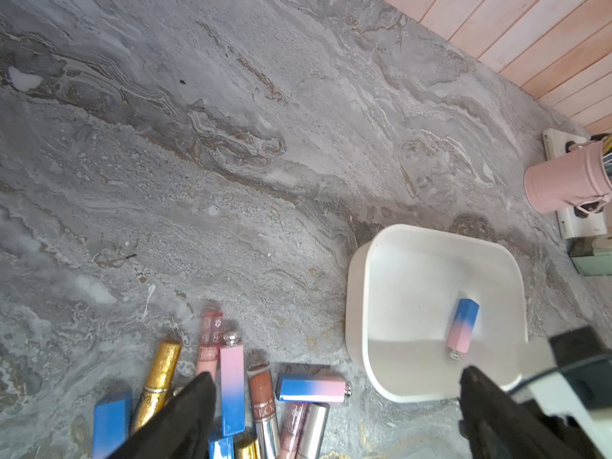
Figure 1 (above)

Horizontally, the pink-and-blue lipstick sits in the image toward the right.
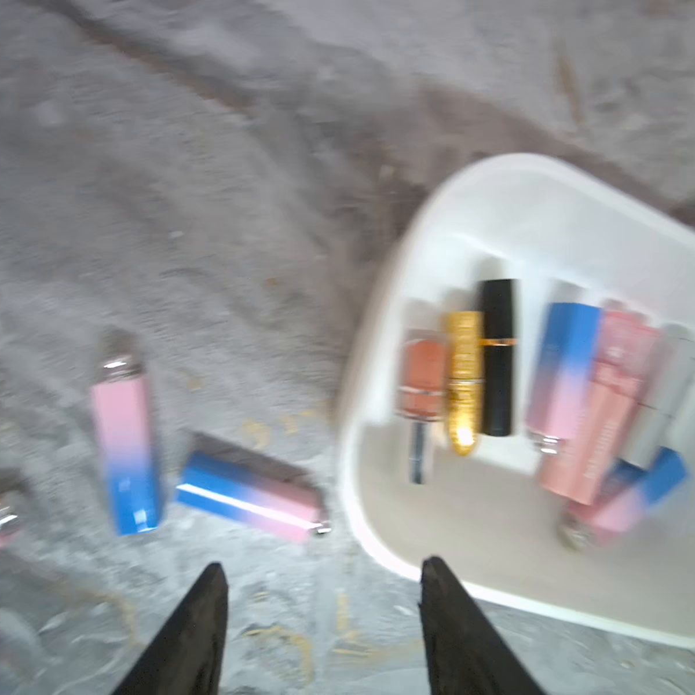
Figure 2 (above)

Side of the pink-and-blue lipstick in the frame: left.
